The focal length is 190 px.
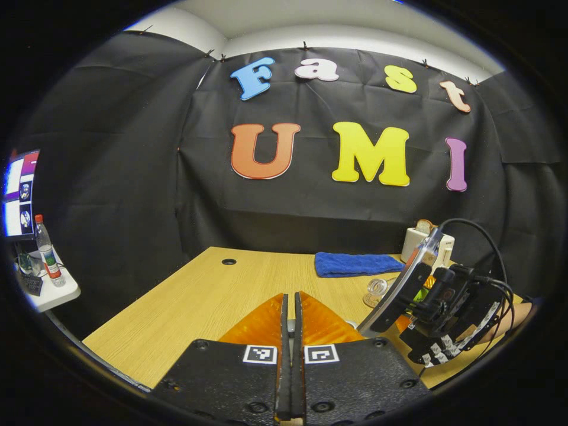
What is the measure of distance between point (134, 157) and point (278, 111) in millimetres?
668

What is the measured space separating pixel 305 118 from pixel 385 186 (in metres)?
0.48

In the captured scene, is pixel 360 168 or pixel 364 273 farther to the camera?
pixel 360 168

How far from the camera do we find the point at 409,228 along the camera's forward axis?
26.54 inches

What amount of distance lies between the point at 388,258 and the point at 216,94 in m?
1.19

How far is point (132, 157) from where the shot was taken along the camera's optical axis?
54.2 cm

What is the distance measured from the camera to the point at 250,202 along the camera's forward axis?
77.6 centimetres

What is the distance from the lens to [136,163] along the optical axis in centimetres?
56.4

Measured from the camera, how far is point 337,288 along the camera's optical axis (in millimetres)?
483

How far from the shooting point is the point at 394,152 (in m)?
0.66

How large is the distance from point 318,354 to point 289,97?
3.205 feet

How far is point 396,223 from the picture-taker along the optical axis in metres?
0.68

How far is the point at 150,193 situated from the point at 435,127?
1341 millimetres

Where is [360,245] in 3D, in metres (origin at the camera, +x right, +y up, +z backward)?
(0.314, -0.152, -0.721)

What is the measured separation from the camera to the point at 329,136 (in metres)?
0.72

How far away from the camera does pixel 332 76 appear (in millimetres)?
682

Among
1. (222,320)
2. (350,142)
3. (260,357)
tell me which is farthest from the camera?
(350,142)

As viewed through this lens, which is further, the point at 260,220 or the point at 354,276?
the point at 260,220

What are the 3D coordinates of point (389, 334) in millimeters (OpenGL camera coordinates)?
(210, -277, -261)

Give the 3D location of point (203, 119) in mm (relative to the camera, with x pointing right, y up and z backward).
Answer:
(-402, 526, -773)

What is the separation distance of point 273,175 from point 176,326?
679 millimetres

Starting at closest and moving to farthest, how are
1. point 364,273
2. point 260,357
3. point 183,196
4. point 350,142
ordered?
point 260,357 < point 364,273 < point 350,142 < point 183,196

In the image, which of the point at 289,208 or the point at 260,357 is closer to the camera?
the point at 260,357
